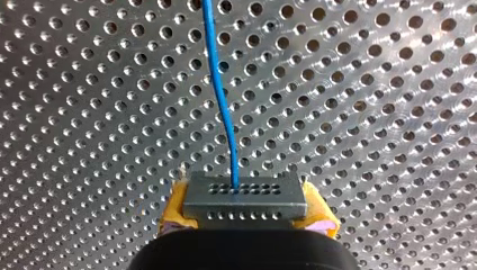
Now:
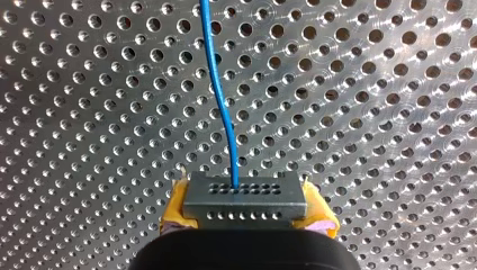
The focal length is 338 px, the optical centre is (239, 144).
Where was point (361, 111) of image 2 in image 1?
[358, 119]
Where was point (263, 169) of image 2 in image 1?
[264, 170]
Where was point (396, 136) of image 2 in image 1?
[390, 143]
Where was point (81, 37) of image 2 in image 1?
[95, 41]
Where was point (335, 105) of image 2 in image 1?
[334, 112]
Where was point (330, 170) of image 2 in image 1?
[327, 173]
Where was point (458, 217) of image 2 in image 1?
[446, 220]
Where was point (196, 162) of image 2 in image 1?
[200, 162]
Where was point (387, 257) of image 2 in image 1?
[378, 255]
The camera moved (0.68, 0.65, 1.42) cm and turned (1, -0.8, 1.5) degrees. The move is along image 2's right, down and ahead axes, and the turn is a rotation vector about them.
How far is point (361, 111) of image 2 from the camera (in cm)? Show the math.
Same point in image 1: (358, 119)
Lens distortion: small
With the camera's turn undone = (358, 119) rotated by (-1, 0.8, -1.5) degrees = (363, 122)
Shift in y = 122 - 111 = 11 px
Pixels from centre = 122 - 144 = -22 px
Depth = (focal length * move down - pixels from centre * move ahead) / shift = (338 * 0.65 - (-22) * 1.42) / 11 = (219.7 - (-31.24)) / 11 = 250.94 / 11 = 22.8 cm
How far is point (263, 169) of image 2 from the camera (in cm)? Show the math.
Same point in image 1: (264, 170)
Lens distortion: small
With the camera's turn undone = (264, 170) rotated by (-1, 0.8, -1.5) degrees = (270, 175)
Shift in x = 270 - 263 = 7 px, too small to triangulate
Depth by eye: about 26.9 cm
